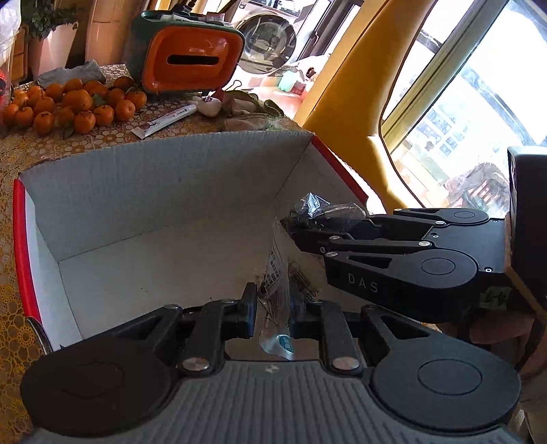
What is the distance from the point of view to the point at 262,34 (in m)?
1.354

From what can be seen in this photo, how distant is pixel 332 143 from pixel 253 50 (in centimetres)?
132.2

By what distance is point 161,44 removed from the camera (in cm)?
29.0

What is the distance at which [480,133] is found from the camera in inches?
55.30

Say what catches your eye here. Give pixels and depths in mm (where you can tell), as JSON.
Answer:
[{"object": "blue-and-white snack packet", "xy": [275, 283]}, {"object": "open cardboard box", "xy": [164, 178], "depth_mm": 194}]

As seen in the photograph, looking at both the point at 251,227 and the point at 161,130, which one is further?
the point at 161,130

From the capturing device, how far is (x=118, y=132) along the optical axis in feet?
0.976

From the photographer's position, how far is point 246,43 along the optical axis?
1.360 meters

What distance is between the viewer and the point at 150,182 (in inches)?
7.38

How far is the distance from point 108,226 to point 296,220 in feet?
0.532

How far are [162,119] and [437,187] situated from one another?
83.98 inches

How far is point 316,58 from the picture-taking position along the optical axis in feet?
6.913

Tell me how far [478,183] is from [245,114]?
199.7 centimetres

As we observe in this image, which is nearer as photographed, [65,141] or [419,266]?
[419,266]

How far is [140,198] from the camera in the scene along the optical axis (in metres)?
0.192

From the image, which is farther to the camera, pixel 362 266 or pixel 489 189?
pixel 489 189

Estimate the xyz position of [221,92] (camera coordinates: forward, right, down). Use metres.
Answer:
(0.445, -0.096, -0.263)

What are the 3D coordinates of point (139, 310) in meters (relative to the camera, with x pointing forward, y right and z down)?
(0.190, -0.112, 0.071)
